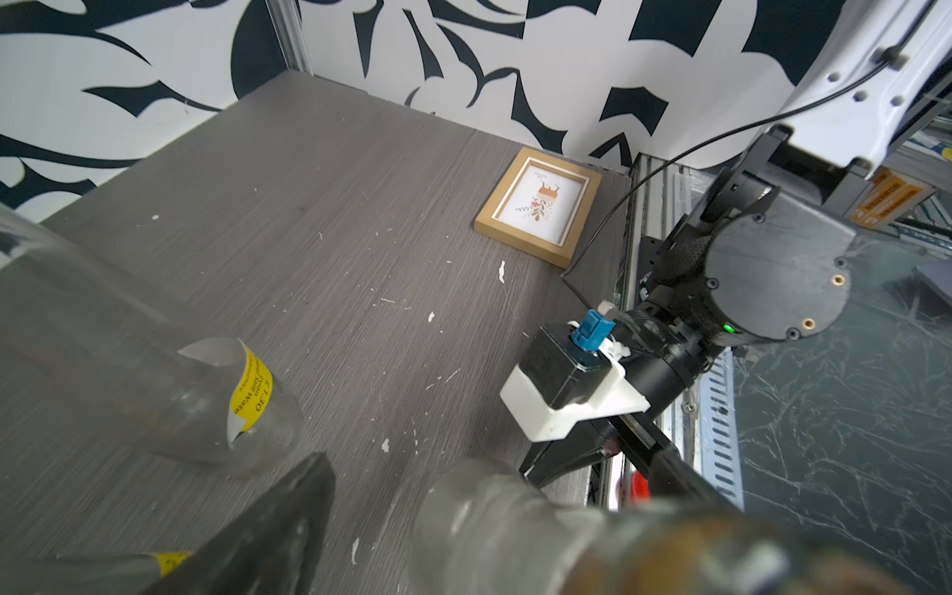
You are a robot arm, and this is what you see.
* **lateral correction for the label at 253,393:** left
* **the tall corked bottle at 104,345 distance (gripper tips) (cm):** 18.5
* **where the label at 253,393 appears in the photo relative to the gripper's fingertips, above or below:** above
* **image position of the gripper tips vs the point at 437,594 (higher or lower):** higher
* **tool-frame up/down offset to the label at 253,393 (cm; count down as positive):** 7.7
